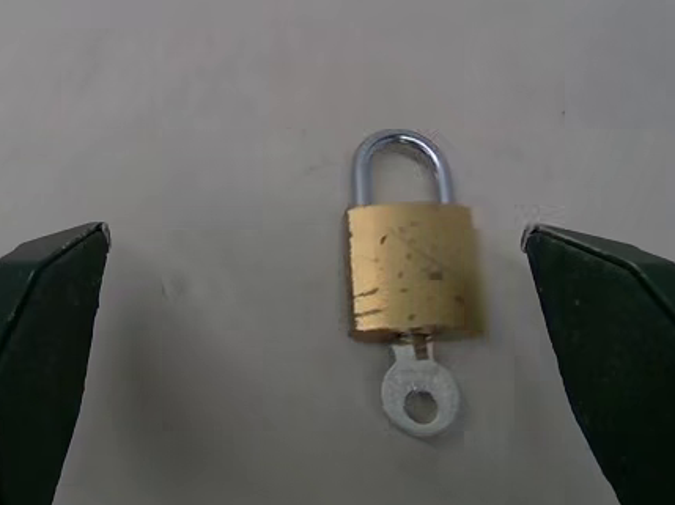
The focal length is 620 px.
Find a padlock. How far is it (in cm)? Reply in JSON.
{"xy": [414, 298], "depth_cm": 10.7}
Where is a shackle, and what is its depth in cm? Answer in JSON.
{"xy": [390, 137], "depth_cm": 12.5}
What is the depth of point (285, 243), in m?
0.116
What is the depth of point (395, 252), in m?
0.111
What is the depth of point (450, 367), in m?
0.107
